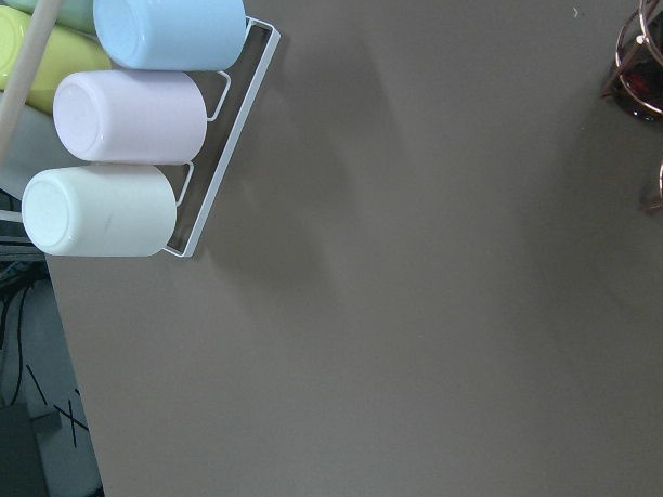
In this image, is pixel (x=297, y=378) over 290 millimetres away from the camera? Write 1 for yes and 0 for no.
1
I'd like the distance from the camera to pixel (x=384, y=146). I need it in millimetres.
427 millimetres
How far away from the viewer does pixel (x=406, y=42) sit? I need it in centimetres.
42.4 centimetres
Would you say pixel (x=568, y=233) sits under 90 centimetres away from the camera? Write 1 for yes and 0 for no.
1
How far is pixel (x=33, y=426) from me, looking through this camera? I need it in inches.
56.6 inches
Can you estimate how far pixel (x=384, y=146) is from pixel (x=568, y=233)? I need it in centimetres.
16.1 centimetres
